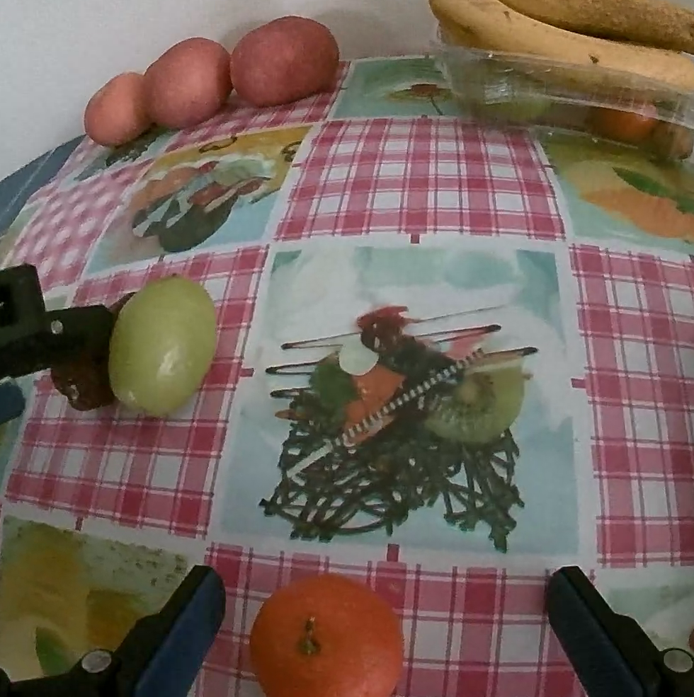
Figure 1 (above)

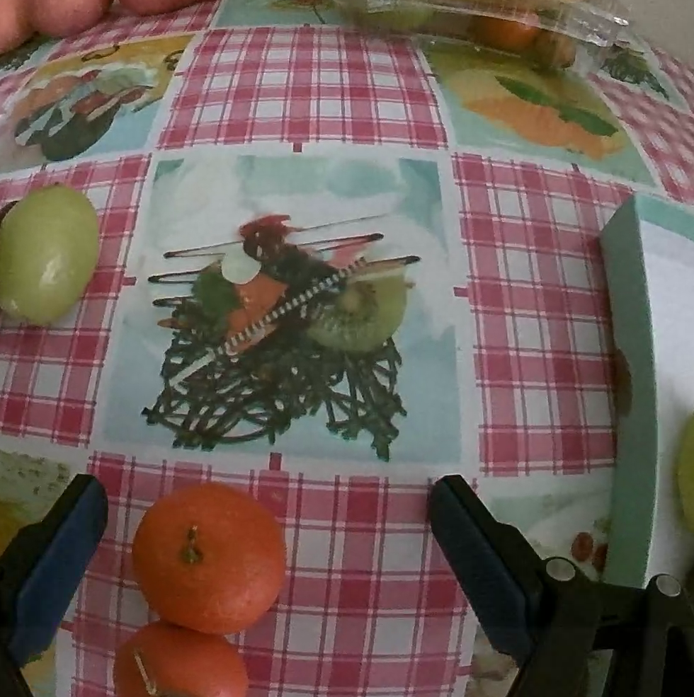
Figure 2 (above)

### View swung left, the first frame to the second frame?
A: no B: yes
A

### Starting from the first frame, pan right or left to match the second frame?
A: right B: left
A

